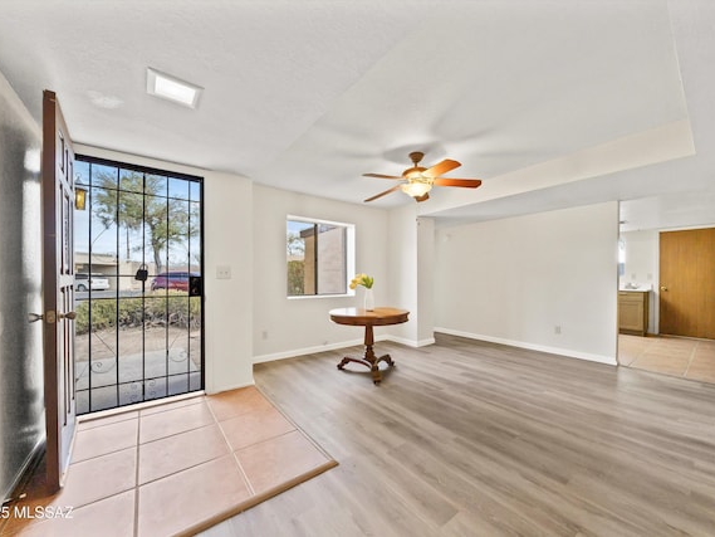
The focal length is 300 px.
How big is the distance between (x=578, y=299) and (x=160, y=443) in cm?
520

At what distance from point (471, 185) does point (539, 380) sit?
7.79ft

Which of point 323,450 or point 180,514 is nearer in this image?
point 180,514

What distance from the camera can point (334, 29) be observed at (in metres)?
1.32

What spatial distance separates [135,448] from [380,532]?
5.91ft

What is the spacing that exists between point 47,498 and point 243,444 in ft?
3.27

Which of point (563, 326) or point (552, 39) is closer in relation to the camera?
point (552, 39)

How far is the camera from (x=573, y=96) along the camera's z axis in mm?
2048

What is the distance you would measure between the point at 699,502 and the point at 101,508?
3.15 meters

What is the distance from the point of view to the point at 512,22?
1.44m

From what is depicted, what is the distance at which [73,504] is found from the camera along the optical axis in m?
1.64

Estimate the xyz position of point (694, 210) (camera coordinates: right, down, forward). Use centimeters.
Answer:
(519, -89, 452)

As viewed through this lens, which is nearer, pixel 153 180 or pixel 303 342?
pixel 153 180

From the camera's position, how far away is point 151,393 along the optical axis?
307 cm

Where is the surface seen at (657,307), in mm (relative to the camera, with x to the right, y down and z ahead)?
(6085, 789, 5953)

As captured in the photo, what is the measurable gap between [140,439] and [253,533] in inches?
54.2

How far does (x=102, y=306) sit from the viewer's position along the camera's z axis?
3278mm

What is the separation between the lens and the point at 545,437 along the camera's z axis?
2.22 meters

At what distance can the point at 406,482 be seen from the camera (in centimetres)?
176

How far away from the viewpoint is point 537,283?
4840 millimetres

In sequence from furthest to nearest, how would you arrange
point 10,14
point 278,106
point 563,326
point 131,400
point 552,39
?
point 563,326, point 131,400, point 278,106, point 552,39, point 10,14

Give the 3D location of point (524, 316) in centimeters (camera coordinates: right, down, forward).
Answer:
(278, 79, 495)

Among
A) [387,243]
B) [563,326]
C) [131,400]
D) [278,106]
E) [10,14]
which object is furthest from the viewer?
[387,243]
